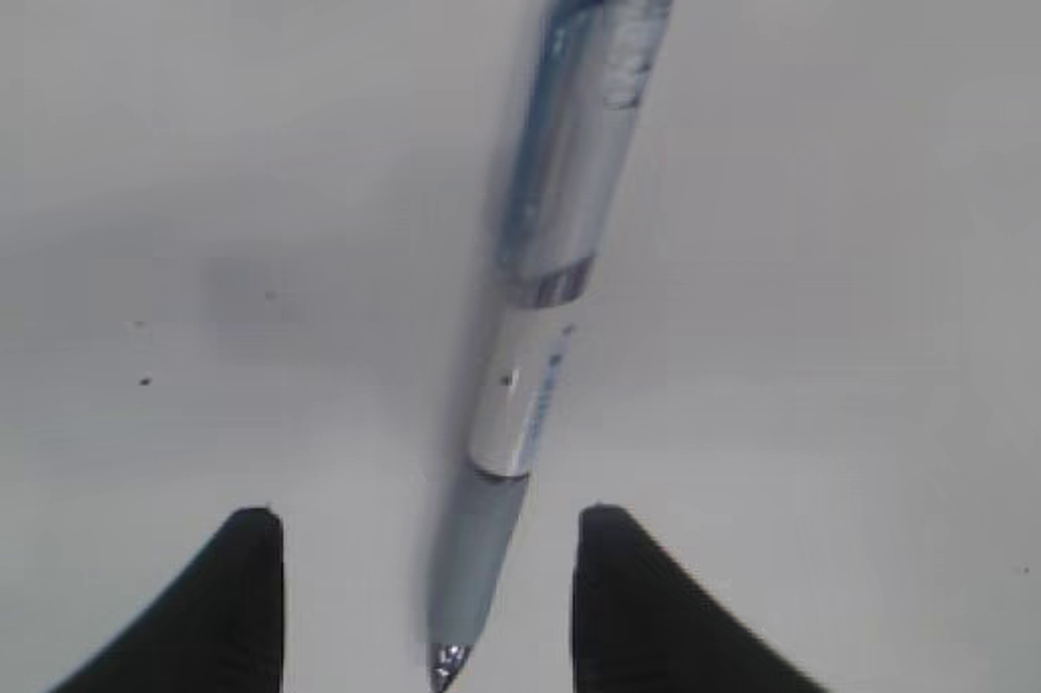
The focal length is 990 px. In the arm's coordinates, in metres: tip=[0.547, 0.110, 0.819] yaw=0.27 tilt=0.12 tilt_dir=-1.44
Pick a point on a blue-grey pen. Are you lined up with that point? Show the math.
Blue-grey pen: pixel (603, 33)
Spot straight below the gripper: (433, 358)
Gap right in the picture ≈ 0.022 m
Gap up in the picture ≈ 0.055 m
Picture right, in the arm's axes = (cos(yaw), sin(yaw)) = (cos(0.27), sin(0.27)) = (0.964, 0.267)
Picture up, in the arm's axes = (-sin(yaw), cos(yaw)) = (-0.267, 0.964)
Move = gap right * picture right + gap up * picture up = 0.022 * (0.964, 0.267) + 0.055 * (-0.267, 0.964) = (0.007, 0.059) m
Target = tip + move = (0.547, 0.110) + (0.007, 0.059) = (0.554, 0.169) m
Length of the move = sqrt(0.007^2 + 0.059^2) = 0.059 m
Lined up (within 0.02 m)? 0.059 >= 0.02, so no
